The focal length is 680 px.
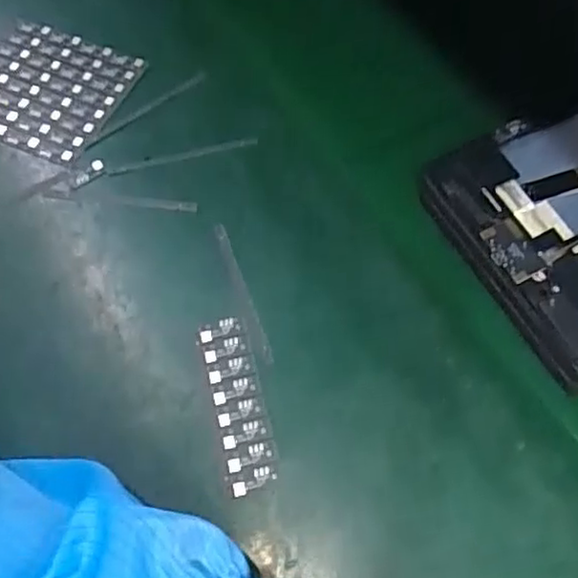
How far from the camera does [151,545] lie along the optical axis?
0.838 feet

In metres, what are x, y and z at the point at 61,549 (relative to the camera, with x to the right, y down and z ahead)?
(-0.083, 0.096, 0.254)

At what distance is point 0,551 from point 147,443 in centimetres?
9.7

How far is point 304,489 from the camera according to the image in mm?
337

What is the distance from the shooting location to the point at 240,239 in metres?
0.406

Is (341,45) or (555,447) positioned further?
(341,45)

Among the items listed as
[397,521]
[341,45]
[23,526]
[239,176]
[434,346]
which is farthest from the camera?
[341,45]

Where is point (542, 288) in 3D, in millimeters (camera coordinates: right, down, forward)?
(135, -1, 353)

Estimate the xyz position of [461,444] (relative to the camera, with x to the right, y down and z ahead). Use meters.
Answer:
(0.089, 0.080, 0.340)

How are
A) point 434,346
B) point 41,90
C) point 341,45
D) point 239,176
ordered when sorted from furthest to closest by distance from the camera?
point 341,45 > point 41,90 > point 239,176 > point 434,346

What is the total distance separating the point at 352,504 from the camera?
33.2 centimetres

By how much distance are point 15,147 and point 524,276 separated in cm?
32.7

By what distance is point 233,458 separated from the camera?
0.344m

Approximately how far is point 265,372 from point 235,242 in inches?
3.38

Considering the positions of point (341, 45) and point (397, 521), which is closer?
point (397, 521)

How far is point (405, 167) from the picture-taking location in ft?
1.391

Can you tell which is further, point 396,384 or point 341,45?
point 341,45

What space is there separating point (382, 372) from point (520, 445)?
0.080 meters

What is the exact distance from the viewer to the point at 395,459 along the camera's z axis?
1.118 ft

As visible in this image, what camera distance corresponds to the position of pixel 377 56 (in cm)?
84.1

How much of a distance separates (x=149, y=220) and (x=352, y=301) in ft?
0.439

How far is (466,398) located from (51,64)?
353mm

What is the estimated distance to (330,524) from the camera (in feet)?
1.078
